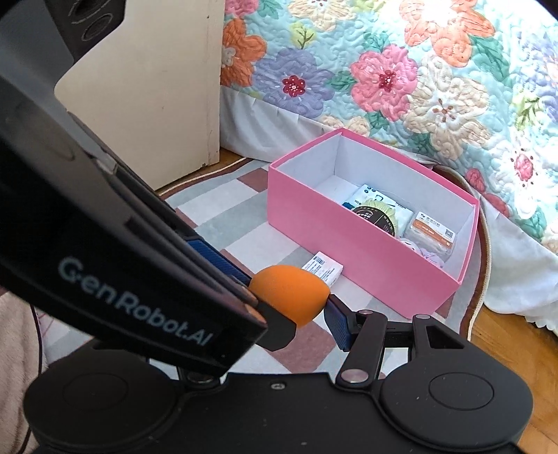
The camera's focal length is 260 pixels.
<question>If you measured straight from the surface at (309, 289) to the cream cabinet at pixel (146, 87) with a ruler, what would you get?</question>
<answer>~39.3 cm</answer>
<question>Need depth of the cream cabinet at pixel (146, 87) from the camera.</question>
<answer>~31.8 cm</answer>
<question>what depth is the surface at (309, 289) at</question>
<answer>~13.9 cm</answer>
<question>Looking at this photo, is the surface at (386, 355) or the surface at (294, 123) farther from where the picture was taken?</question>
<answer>the surface at (294, 123)</answer>
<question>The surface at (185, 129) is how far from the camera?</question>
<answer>~42.9 cm</answer>
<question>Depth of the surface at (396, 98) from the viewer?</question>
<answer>~38.0 cm</answer>
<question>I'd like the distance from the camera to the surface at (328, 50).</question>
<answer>~39.9 cm</answer>
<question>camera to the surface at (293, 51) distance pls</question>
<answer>~39.8 cm</answer>
